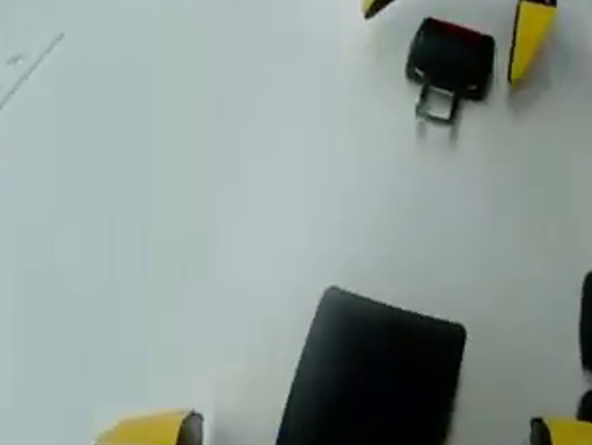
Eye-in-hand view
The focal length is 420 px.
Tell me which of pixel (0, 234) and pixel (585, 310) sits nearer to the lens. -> pixel (585, 310)
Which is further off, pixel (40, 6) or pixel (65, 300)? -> pixel (40, 6)
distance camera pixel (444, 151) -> 8.0 inches
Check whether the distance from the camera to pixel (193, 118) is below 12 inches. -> yes
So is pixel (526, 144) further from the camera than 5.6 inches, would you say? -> yes
